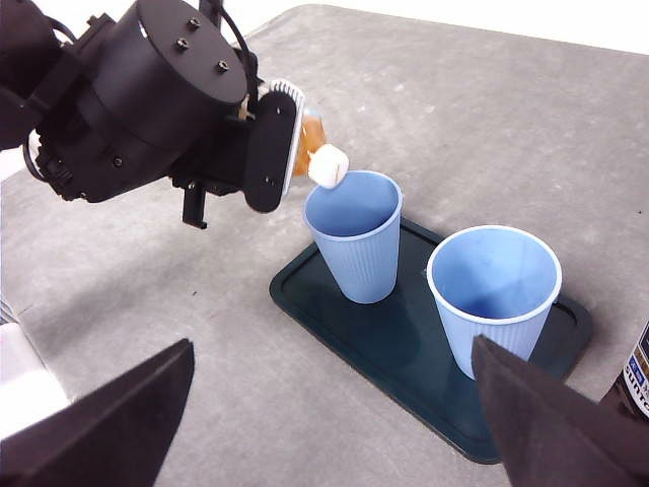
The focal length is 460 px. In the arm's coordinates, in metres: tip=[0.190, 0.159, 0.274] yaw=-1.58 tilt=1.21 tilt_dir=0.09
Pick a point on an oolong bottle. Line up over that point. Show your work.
Oolong bottle: at (634, 380)
Spot straight below the gripper: below the picture
Offset right in the picture ≈ 0.126 m
Offset up in the picture ≈ 0.056 m
Picture right, in the arm's axes = (cos(yaw), sin(yaw)) = (cos(-1.58), sin(-1.58)) = (-0.009, -1.000)
Picture up, in the arm's axes = (-sin(yaw), cos(yaw)) = (1.000, -0.009)
Move = offset right × picture right + offset up × picture up = 0.126 × (-0.009, -1.000) + 0.056 × (1.000, -0.009) = (0.055, -0.127) m
New position = tip + move = (0.190, 0.159) + (0.055, -0.127) = (0.245, 0.032) m
Distance to move = √(0.055² + (-0.127)²) = 0.138 m
Lined up before the move (within 0.02 m)? 0.138 ≥ 0.02, so no
